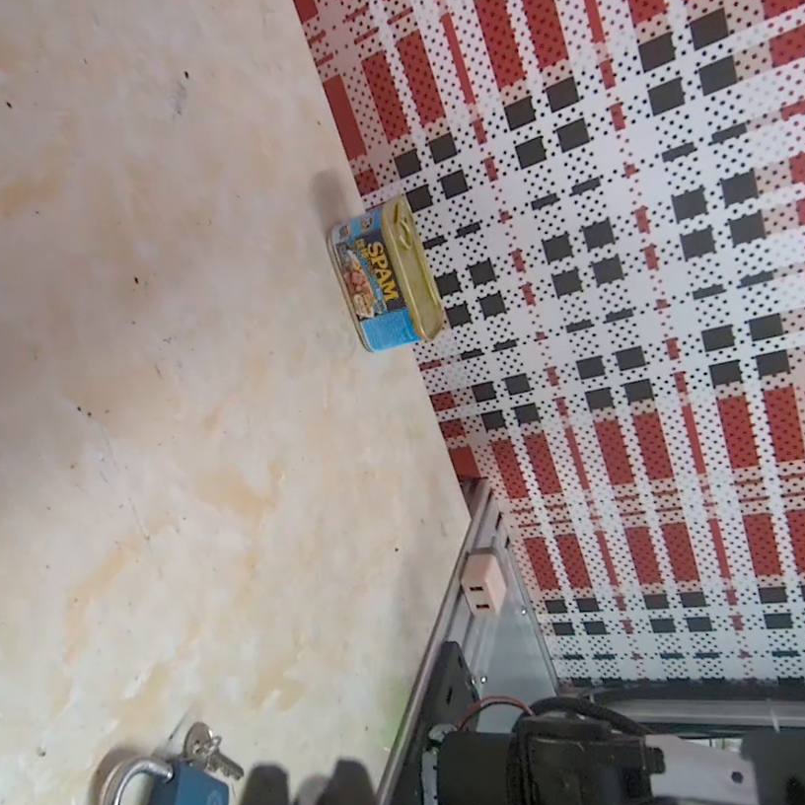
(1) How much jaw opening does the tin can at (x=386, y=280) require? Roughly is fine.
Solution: Somewhere near 6cm.
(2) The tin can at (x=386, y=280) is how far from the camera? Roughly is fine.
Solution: Roughly 48cm from the viewpoint.
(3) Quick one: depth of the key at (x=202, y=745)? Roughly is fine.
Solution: The camera is 30cm from the key at (x=202, y=745).
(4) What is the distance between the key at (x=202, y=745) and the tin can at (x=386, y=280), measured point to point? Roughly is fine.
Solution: It's about 31cm.
